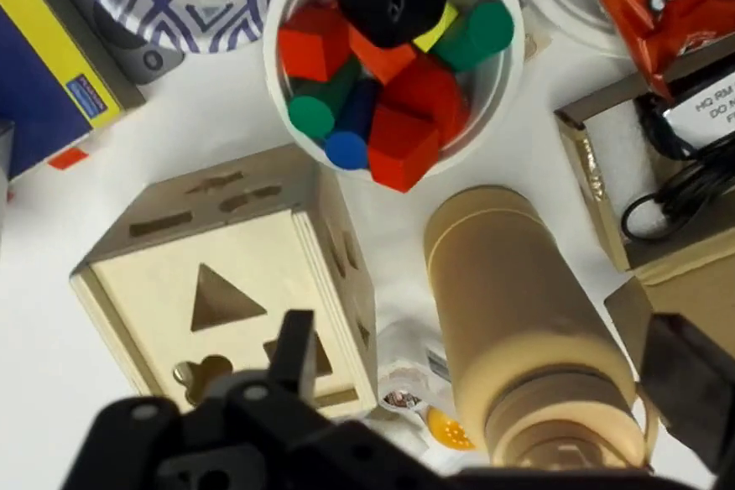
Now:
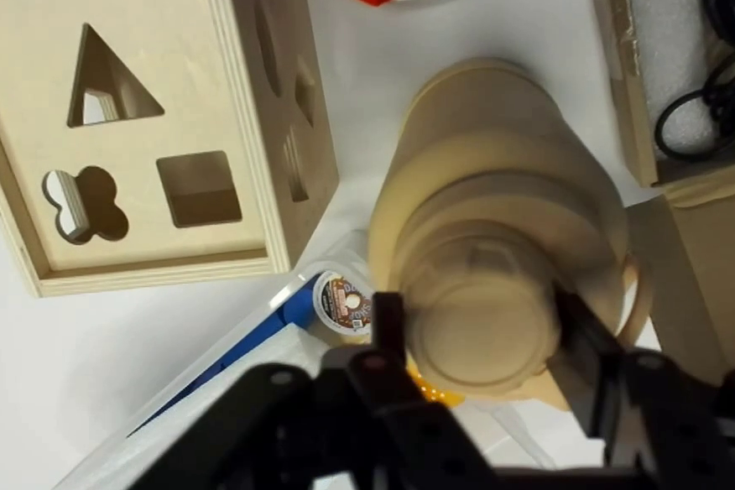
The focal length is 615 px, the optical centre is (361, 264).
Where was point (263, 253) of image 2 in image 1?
[354, 394]
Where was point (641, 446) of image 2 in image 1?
on the gripper
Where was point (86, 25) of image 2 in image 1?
[201, 264]
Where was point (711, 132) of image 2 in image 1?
[664, 219]
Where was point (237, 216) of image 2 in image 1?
[328, 371]
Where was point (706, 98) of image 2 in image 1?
[657, 199]
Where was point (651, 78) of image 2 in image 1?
[612, 186]
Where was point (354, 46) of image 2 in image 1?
[375, 192]
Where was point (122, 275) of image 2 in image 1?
hidden
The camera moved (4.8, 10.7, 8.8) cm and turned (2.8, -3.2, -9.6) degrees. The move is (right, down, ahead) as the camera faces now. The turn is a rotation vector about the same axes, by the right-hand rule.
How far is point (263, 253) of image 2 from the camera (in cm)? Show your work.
In image 1: (354, 394)
Lens distortion: small
Without the rotation = (354, 394) rotated by (-2.8, 3.2, 9.6) degrees = (364, 425)
Parallax in y = 425 − 253 = 172 px
Pixels from centre = 425 − 264 = 161 px
Depth = (focal length × move down − pixels from centre × move ahead) ÷ parallax = (615 × 10.7 − 161 × 8.8) ÷ 172 = (6580.5 − 1416.8) ÷ 172 = 5163.7 ÷ 172 = 30.0 cm
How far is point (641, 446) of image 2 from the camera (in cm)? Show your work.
In image 1: it moves with the camera, so can't triangulate
Depth by eye ≈ 9.7 cm
